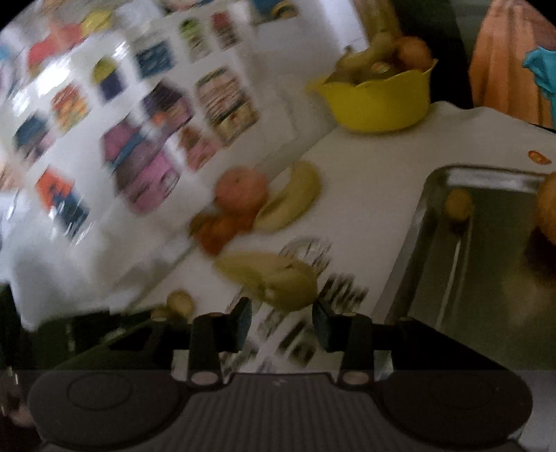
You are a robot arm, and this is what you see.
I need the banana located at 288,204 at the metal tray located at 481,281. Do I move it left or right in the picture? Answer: Right
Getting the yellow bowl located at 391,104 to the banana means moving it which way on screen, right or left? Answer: Left
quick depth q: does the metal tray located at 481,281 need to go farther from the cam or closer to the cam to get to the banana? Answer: Farther
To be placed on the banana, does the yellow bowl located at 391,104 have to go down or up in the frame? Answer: Down
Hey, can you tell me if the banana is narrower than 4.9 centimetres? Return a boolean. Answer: True
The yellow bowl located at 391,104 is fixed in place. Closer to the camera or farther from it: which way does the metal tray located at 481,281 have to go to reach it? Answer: Farther
